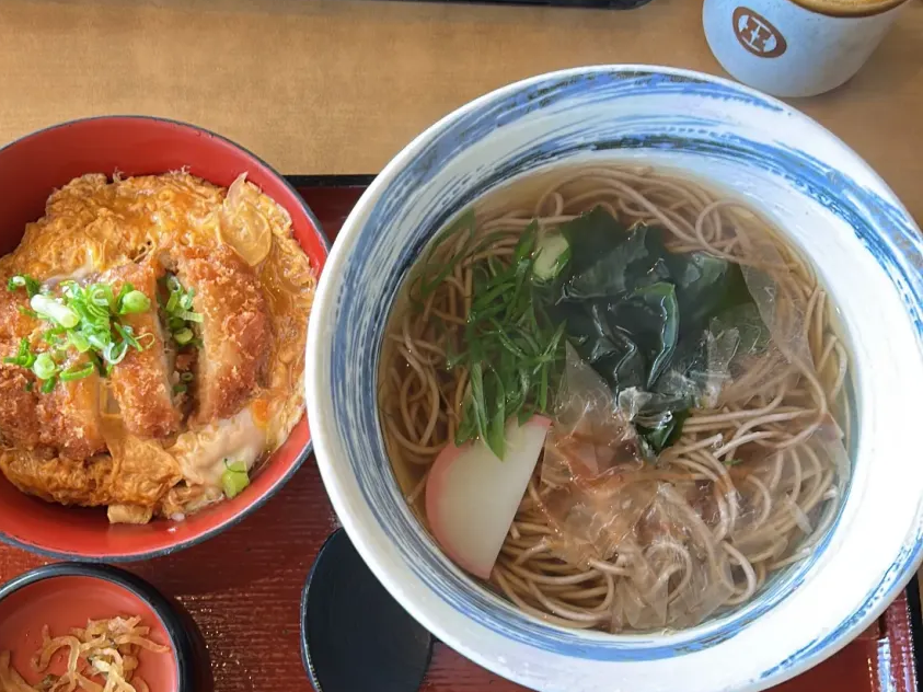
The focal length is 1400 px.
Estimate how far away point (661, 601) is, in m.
0.435
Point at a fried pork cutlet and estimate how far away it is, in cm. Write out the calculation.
Position in the image: (135, 350)
Endpoints: (8, 479), (275, 204)
Apparent span = √((275 − 8)² + (479 − 204)²) = 383 px
Physical span ≈ 12.7 cm
Depth = focal length × physical span / apparent span = 1400 × 12.7 / 383 = 46.4 cm
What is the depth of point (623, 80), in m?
0.390
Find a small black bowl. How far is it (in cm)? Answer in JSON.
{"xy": [23, 638], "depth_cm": 46.2}
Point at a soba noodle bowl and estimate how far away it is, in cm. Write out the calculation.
Position in the image: (623, 392)
Endpoints: (456, 223), (792, 561)
Apparent span = √((792 − 456)² + (561 − 223)²) = 477 px
Physical span ≈ 15.2 cm
Depth = focal length × physical span / apparent span = 1400 × 15.2 / 477 = 44.6 cm
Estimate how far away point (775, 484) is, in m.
0.446
